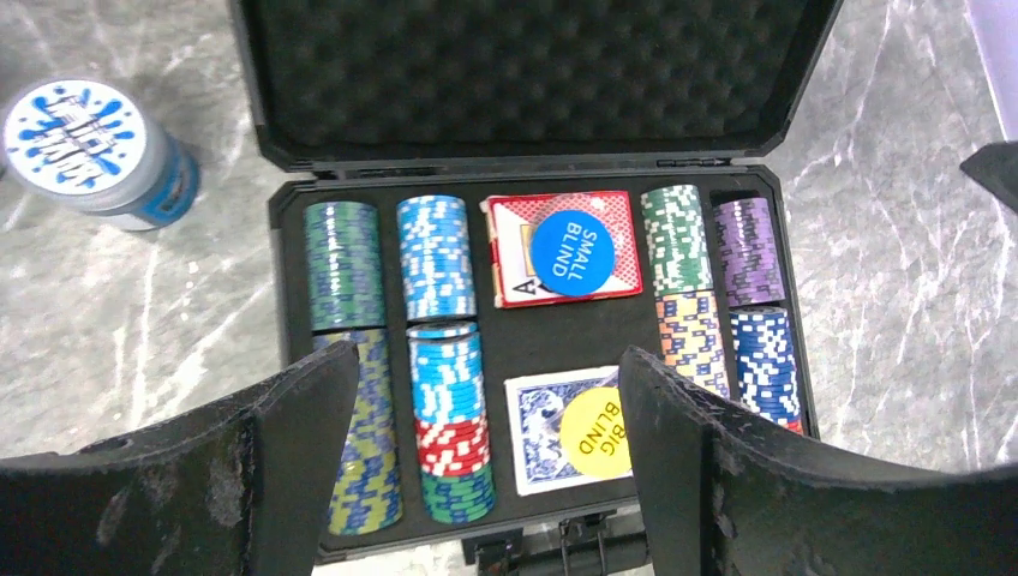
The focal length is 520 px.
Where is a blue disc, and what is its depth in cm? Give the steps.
Pixel: (570, 245)
Endpoints: (559, 213), (586, 294)
Size in pixels = √((586 - 559)² + (294 - 213)²) = 85 px
Actual size ≈ 4.9 cm
Depth = focal length × actual size / size in pixels = 520 × 4.9 / 85 = 30.0 cm
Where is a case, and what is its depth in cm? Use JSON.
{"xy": [472, 101], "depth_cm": 30.4}
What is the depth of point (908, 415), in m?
0.427
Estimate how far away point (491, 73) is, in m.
0.298
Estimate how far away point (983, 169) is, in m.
0.196
